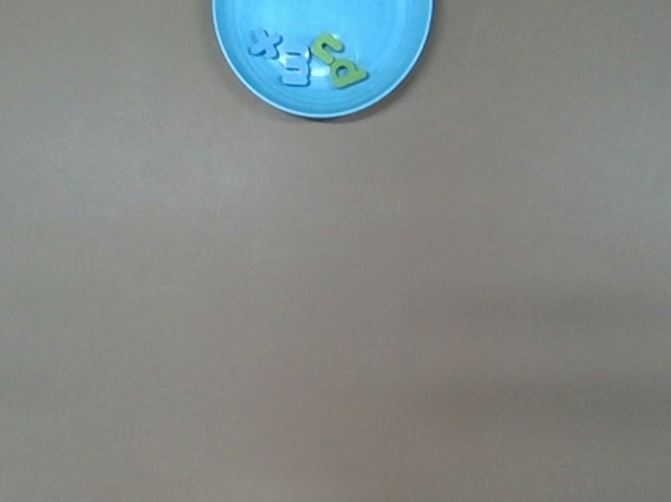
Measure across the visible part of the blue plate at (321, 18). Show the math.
Physical span: about 19.4 cm
Opposite edges: (215, 28), (428, 28)
Span in the image = 428 - 215 = 213 px
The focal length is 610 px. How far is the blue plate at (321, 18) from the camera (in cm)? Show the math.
Depth = focal length * physical span / span in the image = 610 * 19.4 / 213 = 55.6 cm
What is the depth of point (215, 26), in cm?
55.2
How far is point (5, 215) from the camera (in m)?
0.62
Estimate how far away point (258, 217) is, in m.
0.61
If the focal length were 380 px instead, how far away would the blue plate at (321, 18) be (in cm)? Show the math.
Depth = focal length * physical span / span in the image = 380 * 19.4 / 213 = 34.6 cm
